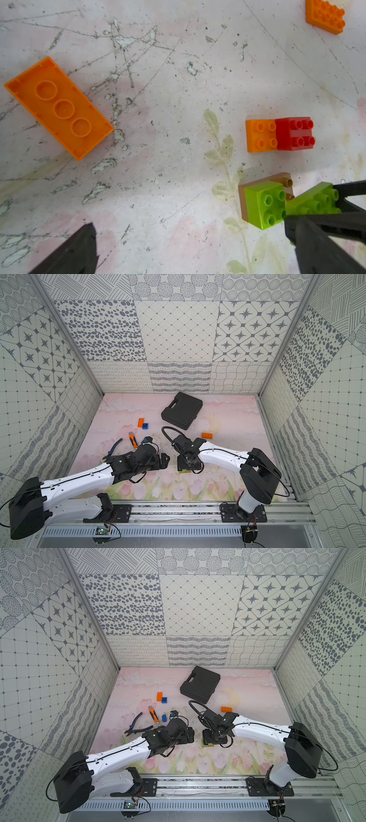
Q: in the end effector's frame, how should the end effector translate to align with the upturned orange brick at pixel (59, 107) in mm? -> Left by 94 millimeters, then up by 30 millimeters.
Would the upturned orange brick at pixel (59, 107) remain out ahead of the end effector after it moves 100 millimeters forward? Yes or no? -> No.
